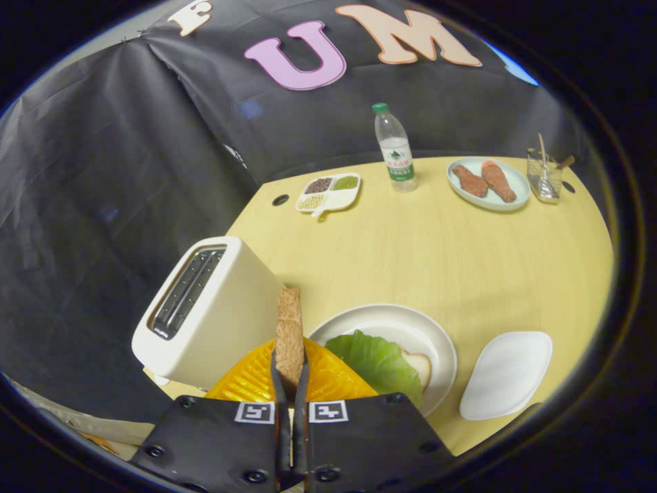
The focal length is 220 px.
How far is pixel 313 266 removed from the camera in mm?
412

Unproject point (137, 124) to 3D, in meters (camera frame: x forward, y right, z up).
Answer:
(0.427, -0.611, 0.498)

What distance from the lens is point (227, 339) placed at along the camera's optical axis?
0.692 ft

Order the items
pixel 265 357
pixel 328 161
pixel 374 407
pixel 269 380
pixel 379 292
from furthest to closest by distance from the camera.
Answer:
pixel 328 161, pixel 379 292, pixel 265 357, pixel 269 380, pixel 374 407

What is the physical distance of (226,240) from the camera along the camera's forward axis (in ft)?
0.852

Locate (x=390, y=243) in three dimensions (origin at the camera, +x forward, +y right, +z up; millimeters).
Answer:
(399, 114, 7)

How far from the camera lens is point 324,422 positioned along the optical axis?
5.3 centimetres

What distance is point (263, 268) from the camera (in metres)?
0.286

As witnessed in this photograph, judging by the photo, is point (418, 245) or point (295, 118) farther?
point (295, 118)

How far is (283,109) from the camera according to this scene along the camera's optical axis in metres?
0.604

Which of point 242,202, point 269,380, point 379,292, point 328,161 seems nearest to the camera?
point 269,380

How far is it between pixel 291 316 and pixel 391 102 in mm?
709

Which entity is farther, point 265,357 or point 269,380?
point 265,357

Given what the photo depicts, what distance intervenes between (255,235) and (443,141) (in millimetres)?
669

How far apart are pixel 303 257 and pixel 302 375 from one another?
0.353 metres

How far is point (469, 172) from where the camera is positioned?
434mm

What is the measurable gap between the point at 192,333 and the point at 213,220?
694 mm

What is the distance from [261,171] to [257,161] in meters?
0.053

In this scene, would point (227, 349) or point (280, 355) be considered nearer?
point (280, 355)

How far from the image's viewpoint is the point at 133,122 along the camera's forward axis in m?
0.414

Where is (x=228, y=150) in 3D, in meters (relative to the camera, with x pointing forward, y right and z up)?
(0.736, -0.370, 0.438)

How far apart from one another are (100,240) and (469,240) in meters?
0.921

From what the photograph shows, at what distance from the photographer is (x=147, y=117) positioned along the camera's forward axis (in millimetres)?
447
